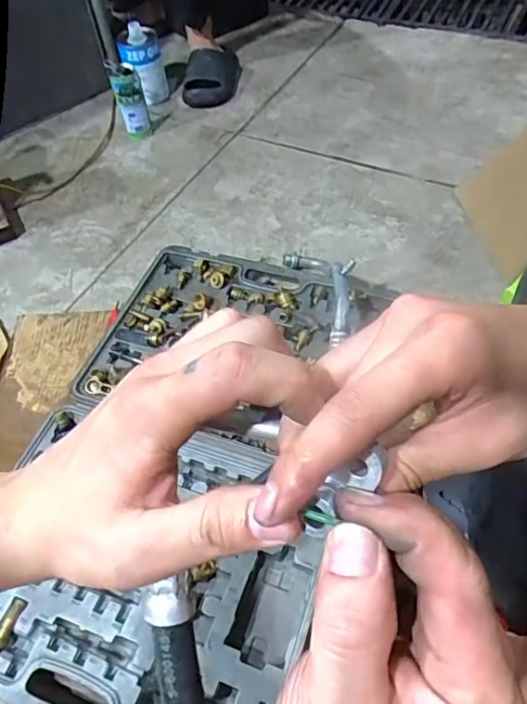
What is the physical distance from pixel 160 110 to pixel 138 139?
145 millimetres

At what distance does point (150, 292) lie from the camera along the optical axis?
0.92 m

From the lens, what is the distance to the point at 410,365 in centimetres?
16.2

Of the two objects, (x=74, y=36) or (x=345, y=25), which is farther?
(x=345, y=25)

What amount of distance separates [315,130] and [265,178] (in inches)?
9.11

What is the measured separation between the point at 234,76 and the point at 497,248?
964 millimetres

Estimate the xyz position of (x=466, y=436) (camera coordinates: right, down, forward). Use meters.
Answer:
(0.071, 0.030, 0.185)

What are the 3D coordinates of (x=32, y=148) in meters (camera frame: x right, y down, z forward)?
(-0.593, -0.524, 1.353)

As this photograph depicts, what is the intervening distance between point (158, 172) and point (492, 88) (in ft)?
2.77

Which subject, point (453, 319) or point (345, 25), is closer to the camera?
point (453, 319)

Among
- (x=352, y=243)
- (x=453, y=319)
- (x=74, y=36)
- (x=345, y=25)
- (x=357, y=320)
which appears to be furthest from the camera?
(x=345, y=25)

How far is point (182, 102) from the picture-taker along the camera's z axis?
4.576ft

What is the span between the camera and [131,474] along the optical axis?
19.1cm

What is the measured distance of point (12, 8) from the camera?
1219 millimetres

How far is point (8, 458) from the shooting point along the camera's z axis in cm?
81.1

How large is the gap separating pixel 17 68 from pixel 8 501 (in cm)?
144.4

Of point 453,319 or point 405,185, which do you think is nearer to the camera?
point 453,319

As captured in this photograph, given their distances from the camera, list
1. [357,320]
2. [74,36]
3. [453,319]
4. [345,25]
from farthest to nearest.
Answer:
1. [345,25]
2. [74,36]
3. [357,320]
4. [453,319]

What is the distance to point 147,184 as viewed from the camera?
1.20m

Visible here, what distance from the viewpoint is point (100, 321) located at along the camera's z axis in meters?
0.95

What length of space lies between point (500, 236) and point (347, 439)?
2.481 ft

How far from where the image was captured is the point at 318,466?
15.7 cm

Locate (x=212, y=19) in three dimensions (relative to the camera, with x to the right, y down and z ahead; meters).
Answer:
(-0.148, -0.974, 1.544)
